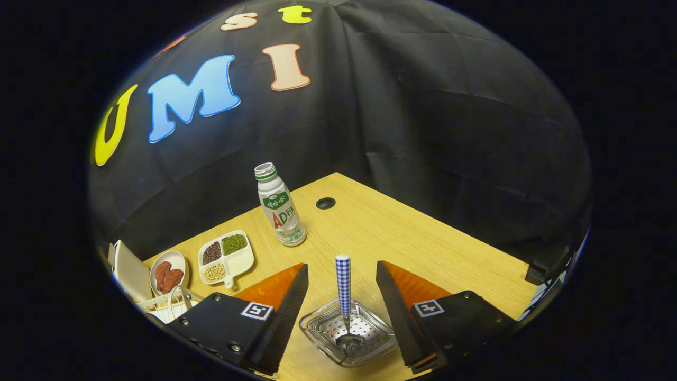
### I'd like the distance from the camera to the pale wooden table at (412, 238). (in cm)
31.3

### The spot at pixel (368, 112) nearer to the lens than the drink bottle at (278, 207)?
no

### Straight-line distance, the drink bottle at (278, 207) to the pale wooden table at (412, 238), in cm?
25.7

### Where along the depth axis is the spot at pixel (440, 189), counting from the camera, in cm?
66.9

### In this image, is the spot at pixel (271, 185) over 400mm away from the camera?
no

